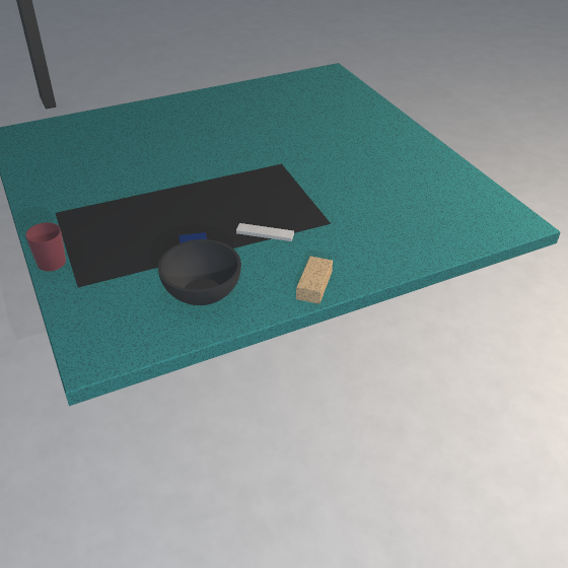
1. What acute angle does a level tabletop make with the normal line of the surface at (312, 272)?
around 90°
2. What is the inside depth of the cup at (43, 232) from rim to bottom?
around 5.4 centimeters
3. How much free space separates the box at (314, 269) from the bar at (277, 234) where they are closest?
around 7.4 centimeters
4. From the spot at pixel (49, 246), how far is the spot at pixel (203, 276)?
around 24.2 centimeters
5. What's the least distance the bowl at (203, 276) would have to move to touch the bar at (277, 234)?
around 10.5 centimeters
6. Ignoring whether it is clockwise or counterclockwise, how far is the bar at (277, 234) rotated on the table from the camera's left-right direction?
around 13°
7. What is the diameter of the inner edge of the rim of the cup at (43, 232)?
around 5.0 centimeters
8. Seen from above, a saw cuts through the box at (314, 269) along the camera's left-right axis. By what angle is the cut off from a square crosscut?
around 16°
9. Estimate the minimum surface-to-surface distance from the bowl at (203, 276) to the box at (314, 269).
around 8.7 centimeters
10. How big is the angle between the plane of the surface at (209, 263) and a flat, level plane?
around 54°
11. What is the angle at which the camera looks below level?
around 41°
